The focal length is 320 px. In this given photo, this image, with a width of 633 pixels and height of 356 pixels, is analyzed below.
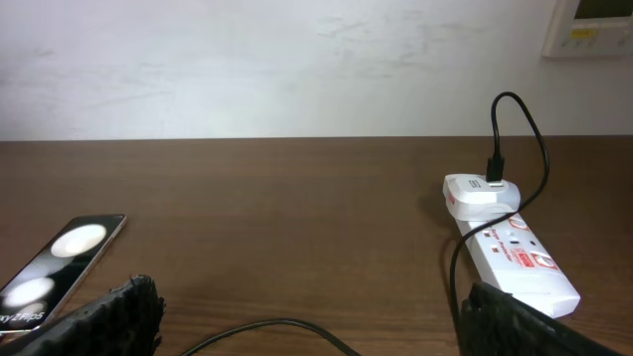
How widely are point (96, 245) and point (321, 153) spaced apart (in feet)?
1.160

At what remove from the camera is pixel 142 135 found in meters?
0.656

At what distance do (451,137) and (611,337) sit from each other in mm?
409

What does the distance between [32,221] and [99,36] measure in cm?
33.9

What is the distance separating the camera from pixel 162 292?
0.312m

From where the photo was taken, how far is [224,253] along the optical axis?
1.172 ft

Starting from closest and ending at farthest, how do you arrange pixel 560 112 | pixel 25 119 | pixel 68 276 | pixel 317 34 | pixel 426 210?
pixel 68 276 < pixel 426 210 < pixel 317 34 < pixel 560 112 < pixel 25 119

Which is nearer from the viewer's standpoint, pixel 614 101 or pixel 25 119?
pixel 614 101

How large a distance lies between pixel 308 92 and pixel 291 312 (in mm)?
412

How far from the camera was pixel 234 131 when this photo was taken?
2.097 feet

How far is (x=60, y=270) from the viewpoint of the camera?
33.3 centimetres

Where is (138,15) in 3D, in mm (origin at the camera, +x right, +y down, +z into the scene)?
(-303, -278, 544)

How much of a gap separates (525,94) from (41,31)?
0.867 metres

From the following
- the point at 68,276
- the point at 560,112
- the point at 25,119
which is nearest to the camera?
the point at 68,276

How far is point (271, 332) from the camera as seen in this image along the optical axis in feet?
0.892

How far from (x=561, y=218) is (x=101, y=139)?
0.807 metres

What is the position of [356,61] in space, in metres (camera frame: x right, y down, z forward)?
(0.070, -0.203, 0.560)

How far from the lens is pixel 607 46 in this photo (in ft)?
1.678

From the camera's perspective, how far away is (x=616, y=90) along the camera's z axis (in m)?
0.558

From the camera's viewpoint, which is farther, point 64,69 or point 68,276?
point 64,69

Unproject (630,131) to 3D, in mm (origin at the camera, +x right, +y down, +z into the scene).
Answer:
(578, -85, 593)

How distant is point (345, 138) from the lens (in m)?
0.624
